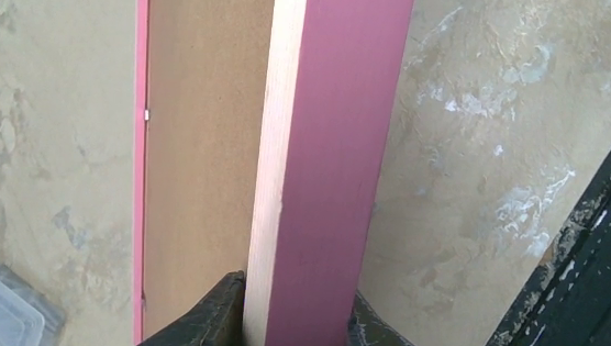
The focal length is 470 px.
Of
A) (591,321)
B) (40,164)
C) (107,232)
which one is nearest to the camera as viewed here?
(591,321)

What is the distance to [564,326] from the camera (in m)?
0.36

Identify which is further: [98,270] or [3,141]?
[3,141]

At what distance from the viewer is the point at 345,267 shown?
93 mm

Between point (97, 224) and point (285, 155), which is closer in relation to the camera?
point (285, 155)

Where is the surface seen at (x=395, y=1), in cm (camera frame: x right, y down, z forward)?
(1.5, -2.8, 7.9)

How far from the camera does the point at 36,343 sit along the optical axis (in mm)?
509

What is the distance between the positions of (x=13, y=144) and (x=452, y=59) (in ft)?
1.71

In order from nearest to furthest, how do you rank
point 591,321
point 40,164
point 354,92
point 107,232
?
1. point 354,92
2. point 591,321
3. point 107,232
4. point 40,164

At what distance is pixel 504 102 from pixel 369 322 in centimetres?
33.4

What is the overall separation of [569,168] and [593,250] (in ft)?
0.22

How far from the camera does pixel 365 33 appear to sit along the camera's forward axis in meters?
0.08

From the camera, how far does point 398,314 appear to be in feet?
1.32

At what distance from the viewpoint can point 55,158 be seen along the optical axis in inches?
22.13

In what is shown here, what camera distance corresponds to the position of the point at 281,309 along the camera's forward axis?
0.302ft

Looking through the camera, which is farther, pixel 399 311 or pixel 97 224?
pixel 97 224

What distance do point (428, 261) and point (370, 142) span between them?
1.098 feet

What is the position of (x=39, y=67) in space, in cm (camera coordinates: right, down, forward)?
(-32.0, -12.6, 58.1)

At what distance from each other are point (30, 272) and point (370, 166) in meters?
0.60

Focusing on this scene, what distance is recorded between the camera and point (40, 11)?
23.04 inches

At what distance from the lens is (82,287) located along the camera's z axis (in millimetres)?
534

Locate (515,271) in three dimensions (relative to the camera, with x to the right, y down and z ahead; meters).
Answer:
(0.170, 0.080, 0.371)

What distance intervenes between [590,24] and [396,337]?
1.223ft
